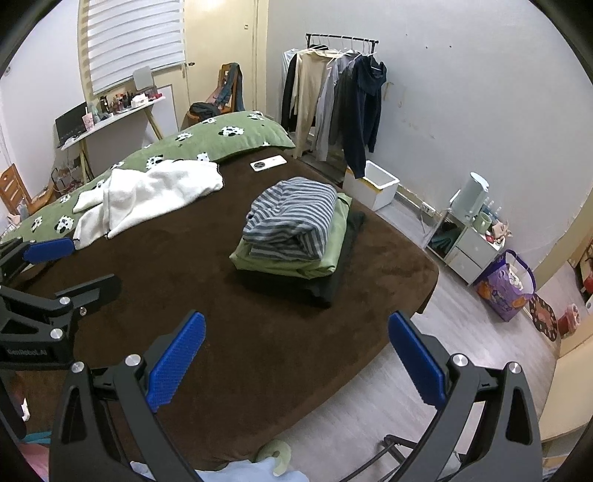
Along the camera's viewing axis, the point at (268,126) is 45.4 in out.
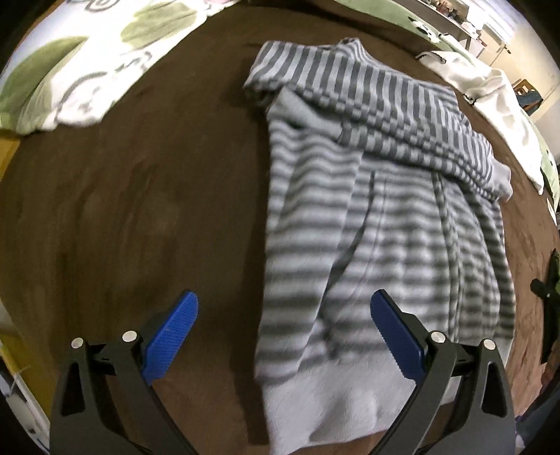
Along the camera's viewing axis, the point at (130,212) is 6.2 in out.
